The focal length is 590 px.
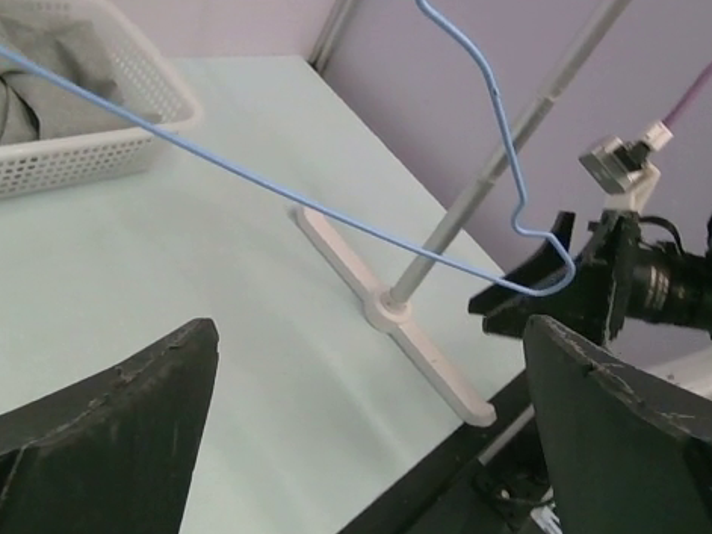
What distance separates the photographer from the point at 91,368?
0.554 meters

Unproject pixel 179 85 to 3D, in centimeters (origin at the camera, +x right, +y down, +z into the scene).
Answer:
(-21.5, -22.1, 72.3)

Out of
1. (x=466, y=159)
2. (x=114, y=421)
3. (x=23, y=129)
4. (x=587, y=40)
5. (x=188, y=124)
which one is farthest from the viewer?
(x=466, y=159)

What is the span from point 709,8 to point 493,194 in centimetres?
40.8

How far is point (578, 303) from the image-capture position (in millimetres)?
407

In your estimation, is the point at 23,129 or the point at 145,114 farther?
the point at 145,114

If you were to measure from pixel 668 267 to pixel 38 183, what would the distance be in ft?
2.016

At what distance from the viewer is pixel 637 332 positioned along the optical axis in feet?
2.986

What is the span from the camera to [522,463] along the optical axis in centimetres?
68.6

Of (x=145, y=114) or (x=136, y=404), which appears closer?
(x=136, y=404)

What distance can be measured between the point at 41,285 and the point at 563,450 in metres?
0.583

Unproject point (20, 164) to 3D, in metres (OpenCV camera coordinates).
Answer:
(-0.326, -0.100, 0.580)

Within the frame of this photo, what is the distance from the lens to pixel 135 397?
10.1 centimetres

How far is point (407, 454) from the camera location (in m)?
0.650

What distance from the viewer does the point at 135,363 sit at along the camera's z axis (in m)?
0.113

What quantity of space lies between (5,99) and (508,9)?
0.702 metres

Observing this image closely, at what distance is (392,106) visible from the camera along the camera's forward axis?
3.614 ft

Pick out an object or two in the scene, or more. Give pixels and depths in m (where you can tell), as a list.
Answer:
- hanger [331, 212]
- basket [41, 165]: 0.603 m
